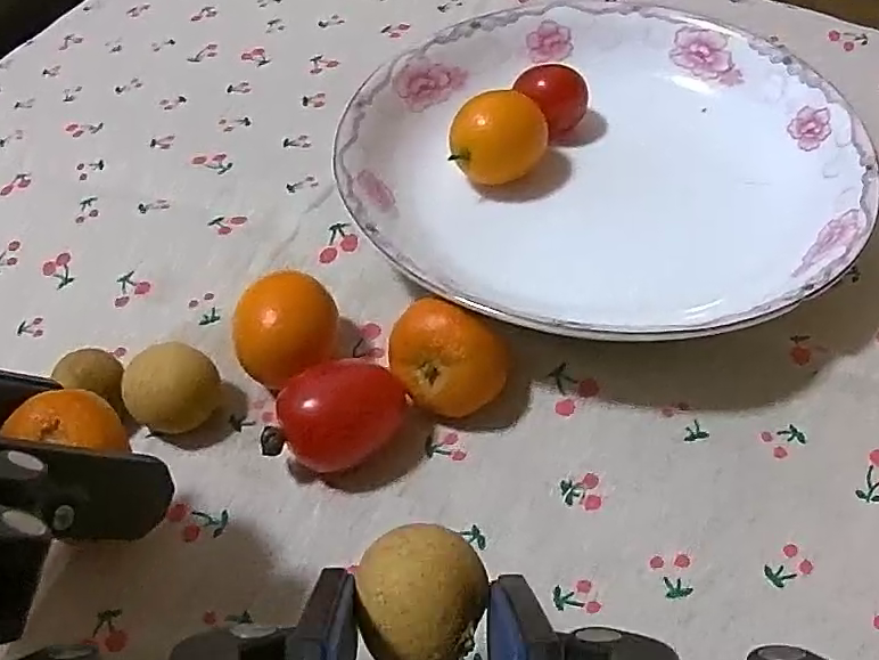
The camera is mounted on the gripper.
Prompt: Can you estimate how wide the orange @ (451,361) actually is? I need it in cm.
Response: About 3.4 cm across.

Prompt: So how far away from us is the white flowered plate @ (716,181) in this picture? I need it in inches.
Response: It's 11.4 in away.

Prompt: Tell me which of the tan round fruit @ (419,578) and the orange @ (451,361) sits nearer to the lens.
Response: That's the tan round fruit.

